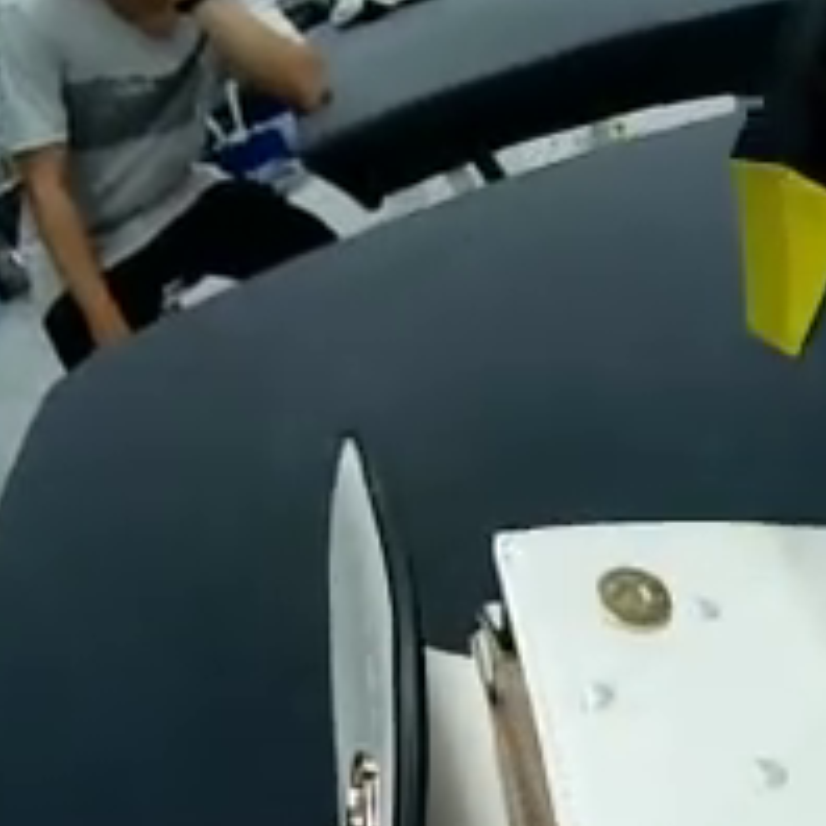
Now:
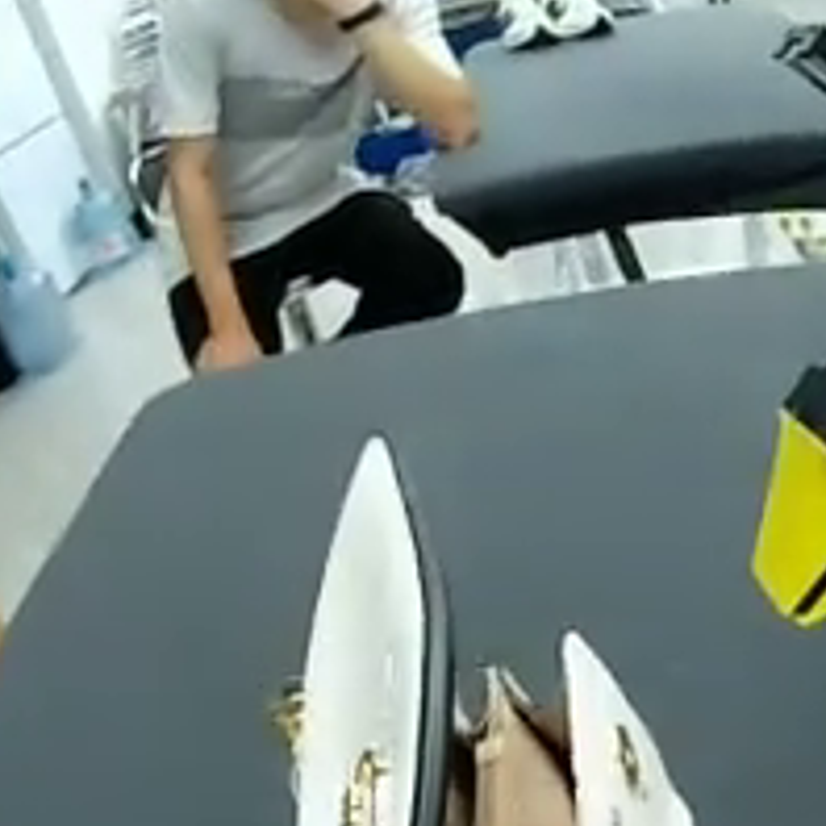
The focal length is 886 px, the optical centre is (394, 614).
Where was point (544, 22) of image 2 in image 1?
out of view
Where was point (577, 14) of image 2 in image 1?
out of view
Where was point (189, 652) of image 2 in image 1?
[153, 592]
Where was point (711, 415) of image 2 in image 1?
[638, 270]
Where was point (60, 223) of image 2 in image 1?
out of view
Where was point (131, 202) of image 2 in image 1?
out of view
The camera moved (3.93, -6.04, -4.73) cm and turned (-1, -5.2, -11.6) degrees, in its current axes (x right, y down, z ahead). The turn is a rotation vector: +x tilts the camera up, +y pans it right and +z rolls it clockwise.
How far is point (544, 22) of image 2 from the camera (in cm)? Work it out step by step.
In image 1: out of view, so can't triangulate
Depth ≈ 162.8 cm
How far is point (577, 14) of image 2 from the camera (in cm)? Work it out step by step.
In image 1: out of view, so can't triangulate
Depth ≈ 160.1 cm
